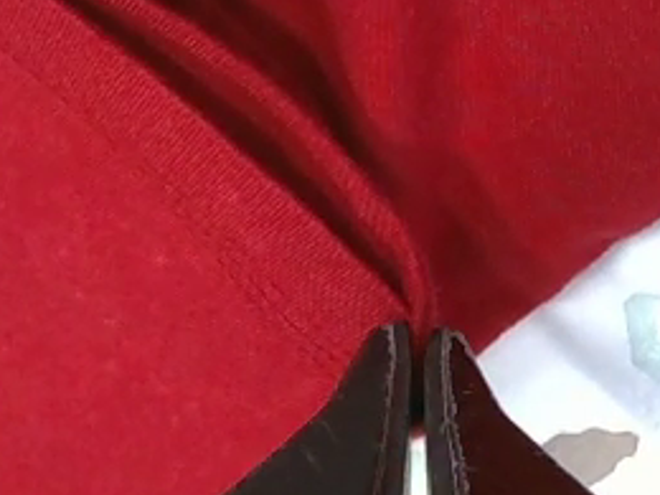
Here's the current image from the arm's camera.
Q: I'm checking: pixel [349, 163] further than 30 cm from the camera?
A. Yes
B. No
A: B.
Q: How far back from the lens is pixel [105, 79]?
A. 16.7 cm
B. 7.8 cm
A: A.
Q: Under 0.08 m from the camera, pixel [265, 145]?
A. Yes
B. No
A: B.
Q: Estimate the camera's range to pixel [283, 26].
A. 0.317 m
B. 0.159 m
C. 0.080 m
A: B.
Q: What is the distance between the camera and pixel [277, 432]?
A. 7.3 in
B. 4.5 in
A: A.
